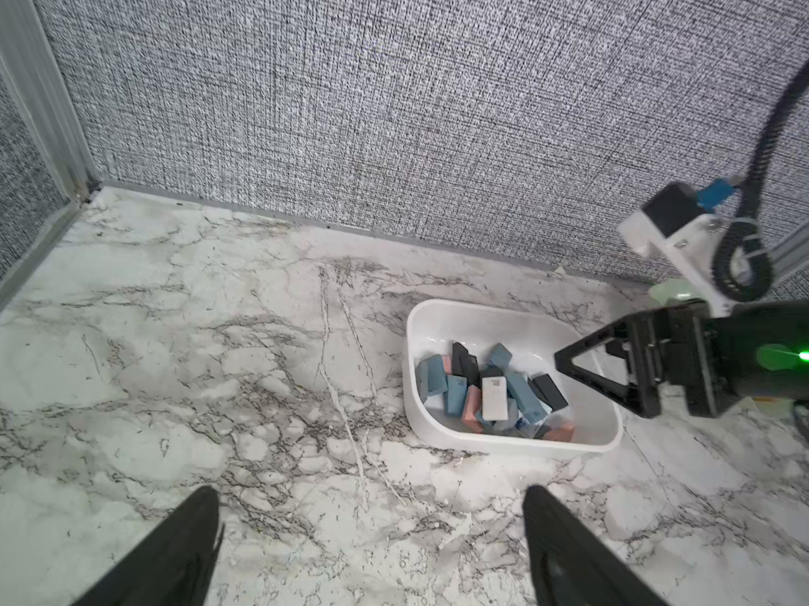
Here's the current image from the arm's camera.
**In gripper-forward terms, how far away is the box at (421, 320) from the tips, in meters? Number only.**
0.320

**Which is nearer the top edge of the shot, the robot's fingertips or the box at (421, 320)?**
the box at (421, 320)

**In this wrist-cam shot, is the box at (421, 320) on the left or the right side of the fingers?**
right

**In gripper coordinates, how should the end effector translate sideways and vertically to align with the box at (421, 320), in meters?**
right by 0.073 and down by 0.128

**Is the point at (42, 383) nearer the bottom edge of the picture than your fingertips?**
no

